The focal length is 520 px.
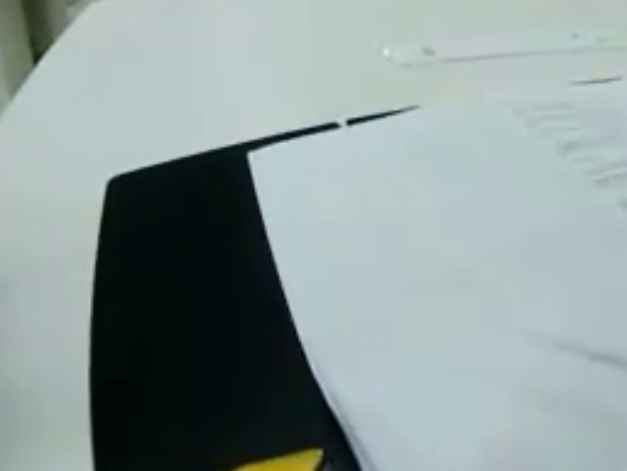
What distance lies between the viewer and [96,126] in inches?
17.59

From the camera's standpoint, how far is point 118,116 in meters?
0.455

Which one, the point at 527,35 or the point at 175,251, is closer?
the point at 175,251

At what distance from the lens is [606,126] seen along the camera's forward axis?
0.344 meters

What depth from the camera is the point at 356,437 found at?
0.641 ft

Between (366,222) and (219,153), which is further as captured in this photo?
(219,153)

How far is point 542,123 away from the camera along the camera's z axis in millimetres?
351

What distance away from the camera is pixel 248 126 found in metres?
0.406

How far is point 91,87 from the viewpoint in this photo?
1.730 feet

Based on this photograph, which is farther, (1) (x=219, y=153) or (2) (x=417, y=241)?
(1) (x=219, y=153)

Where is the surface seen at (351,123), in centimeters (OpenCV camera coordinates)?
(2.7, -8.5, 39.0)

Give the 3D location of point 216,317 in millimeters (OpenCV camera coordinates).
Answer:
(-50, 40, 257)

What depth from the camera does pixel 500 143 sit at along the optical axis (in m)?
0.338

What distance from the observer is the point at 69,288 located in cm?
28.8

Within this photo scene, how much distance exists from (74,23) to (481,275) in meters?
0.842

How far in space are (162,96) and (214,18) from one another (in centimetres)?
25.1

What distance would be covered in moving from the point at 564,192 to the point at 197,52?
439 millimetres

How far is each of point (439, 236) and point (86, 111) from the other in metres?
0.384

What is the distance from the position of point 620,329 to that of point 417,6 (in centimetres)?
55.4

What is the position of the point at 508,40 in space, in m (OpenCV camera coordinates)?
(0.206, -0.220, 0.516)

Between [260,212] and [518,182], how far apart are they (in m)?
0.161

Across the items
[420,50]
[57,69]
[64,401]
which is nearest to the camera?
[64,401]

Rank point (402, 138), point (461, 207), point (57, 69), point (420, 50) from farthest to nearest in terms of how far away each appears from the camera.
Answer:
point (57, 69)
point (420, 50)
point (402, 138)
point (461, 207)
